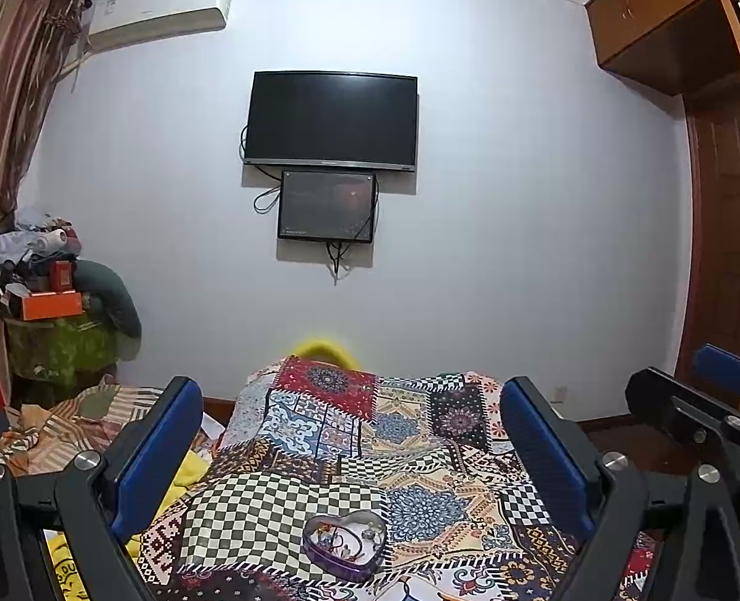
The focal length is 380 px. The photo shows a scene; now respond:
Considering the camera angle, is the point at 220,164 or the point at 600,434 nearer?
the point at 220,164

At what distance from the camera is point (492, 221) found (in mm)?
1629

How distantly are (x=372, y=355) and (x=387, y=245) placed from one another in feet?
1.61

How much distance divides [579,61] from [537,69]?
0.32m

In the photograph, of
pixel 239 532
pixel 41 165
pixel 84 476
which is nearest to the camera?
pixel 84 476

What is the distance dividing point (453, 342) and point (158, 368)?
4.677 ft

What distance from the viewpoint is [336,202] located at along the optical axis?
1.51 m

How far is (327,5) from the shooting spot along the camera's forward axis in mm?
1436

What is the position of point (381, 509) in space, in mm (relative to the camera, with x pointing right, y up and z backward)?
(18, -290, -471)

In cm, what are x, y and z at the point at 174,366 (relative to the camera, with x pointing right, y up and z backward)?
(-93.9, -33.1, -165.2)

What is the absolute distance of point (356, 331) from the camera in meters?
1.67

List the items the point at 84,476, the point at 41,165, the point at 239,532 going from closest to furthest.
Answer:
the point at 84,476
the point at 239,532
the point at 41,165

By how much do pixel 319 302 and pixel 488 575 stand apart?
55.15 inches

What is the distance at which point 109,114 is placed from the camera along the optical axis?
1.45 m

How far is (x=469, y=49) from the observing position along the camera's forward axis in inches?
59.22

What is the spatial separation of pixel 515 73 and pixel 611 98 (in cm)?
62.1

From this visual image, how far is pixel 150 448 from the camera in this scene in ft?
0.28

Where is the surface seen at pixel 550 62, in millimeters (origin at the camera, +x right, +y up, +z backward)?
(959, 1205, -1526)

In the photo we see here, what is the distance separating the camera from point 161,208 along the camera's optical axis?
1537mm

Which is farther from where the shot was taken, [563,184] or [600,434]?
[600,434]

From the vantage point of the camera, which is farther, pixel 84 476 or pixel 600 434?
pixel 600 434

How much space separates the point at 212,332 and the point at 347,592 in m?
1.50

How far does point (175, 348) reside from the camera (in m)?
1.64
